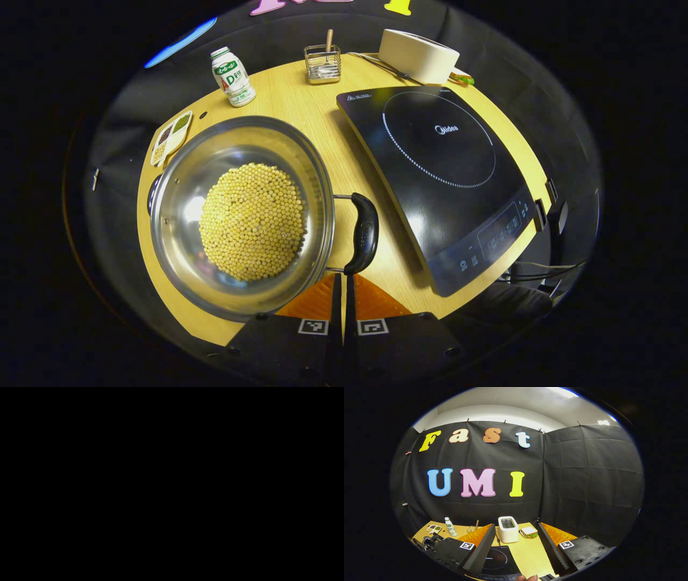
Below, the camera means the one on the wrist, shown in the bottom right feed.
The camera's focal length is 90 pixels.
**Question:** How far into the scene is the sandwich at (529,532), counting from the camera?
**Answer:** Approx. 597 mm.

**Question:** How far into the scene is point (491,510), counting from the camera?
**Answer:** Approx. 929 mm.

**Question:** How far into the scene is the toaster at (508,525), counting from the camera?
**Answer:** Approx. 551 mm.

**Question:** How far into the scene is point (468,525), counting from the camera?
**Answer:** Approx. 808 mm.

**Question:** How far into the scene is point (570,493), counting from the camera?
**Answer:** Approx. 866 mm.

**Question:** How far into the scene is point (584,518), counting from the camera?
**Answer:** Approx. 661 mm.

